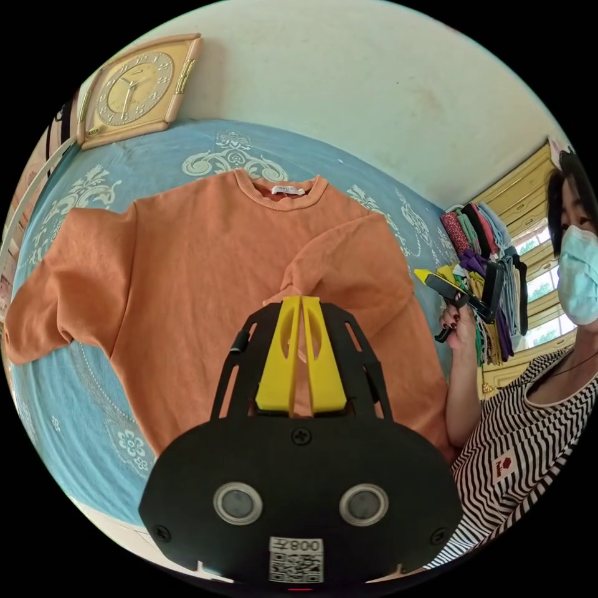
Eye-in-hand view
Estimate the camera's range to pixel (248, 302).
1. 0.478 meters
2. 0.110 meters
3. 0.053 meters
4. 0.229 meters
4
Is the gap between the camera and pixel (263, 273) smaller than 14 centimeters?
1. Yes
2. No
2
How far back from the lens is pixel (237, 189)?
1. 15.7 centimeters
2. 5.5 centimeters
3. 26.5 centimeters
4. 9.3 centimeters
3
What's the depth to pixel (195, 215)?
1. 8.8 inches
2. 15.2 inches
1
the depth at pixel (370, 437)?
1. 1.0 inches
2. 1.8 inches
2
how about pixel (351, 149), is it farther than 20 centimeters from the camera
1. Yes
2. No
1
